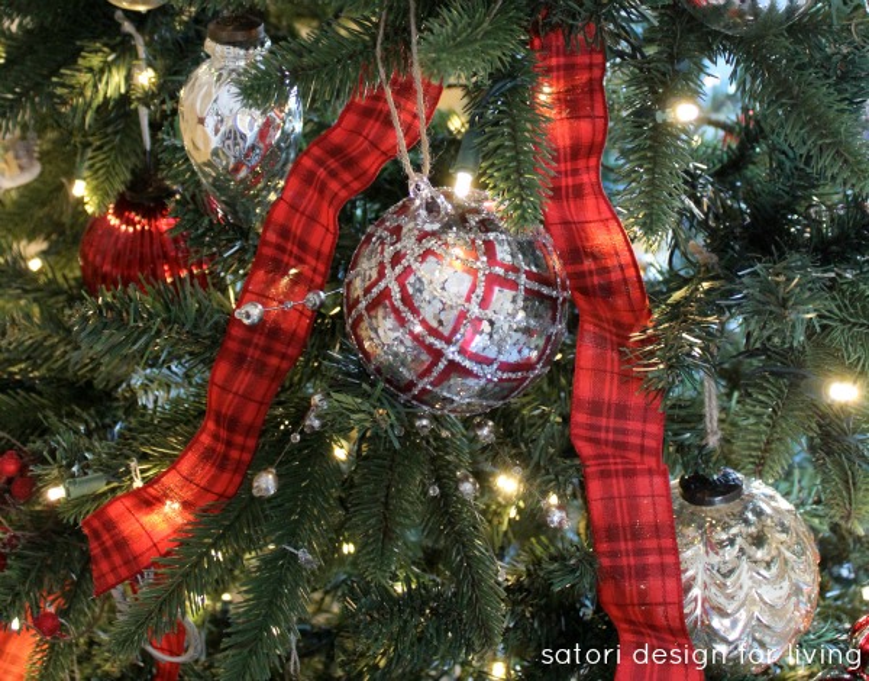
depth from camera for the ornament metal cap at (711, 489)
Tell me briefly. I'd say 0.682 meters.
Could you estimate how far the red plaid ribbon at (261, 344) is from the camera? Tell me briefly. Approximately 0.679 meters.
From end to end, how long is the ornament metal cap at (711, 489)? Tell me briefly. close to 0.028 meters
How far would I have to move to get from the red plaid ribbon at (261, 344) to the ornament metal cap at (711, 489) in a straight line? Tell me briefly. It comes to 0.213 meters.
